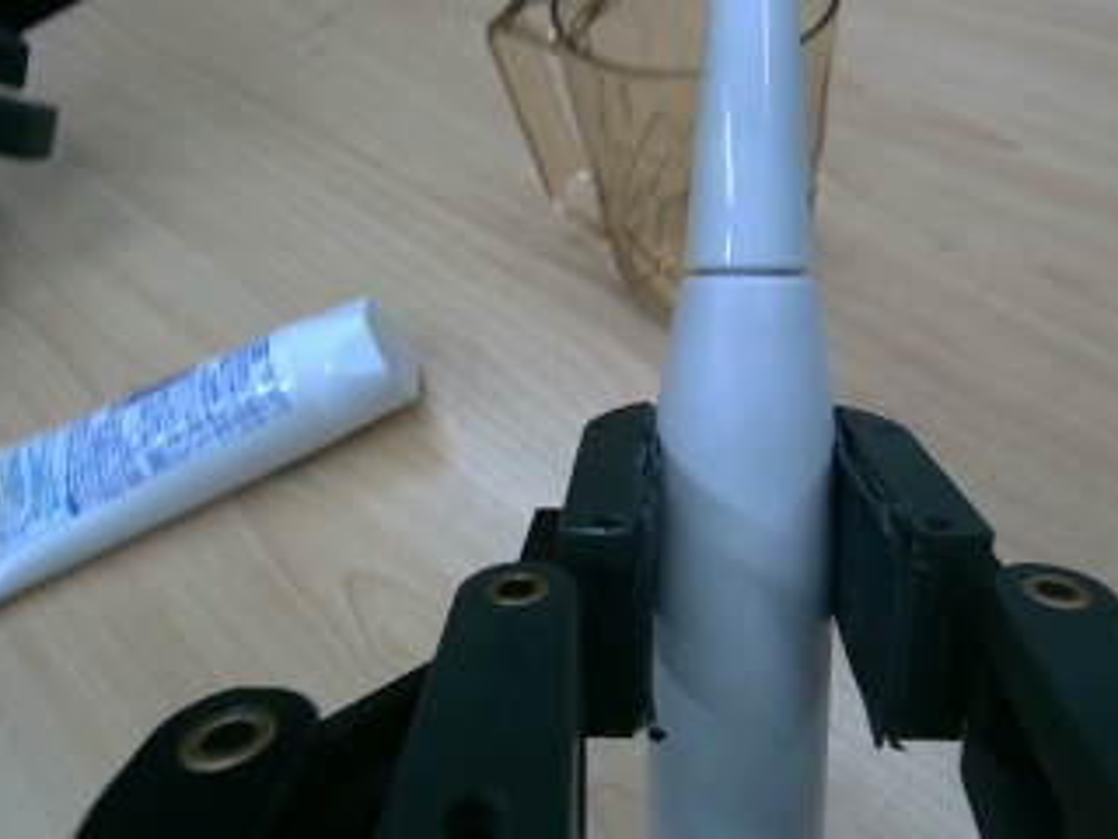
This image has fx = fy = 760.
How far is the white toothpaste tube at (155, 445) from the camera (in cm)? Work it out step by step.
Actual size ≈ 4.1 cm
Opposite edges: (130, 395), (187, 511)
Apparent size = sqrt((187 - 130)^2 + (511 - 395)^2) = 129 px
Distance from the camera = focal length * actual size / apparent size = 760 * 4.1 / 129 = 24.2 cm
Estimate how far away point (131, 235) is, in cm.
32.4
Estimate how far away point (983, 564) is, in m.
0.072
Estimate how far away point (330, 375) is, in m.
0.231
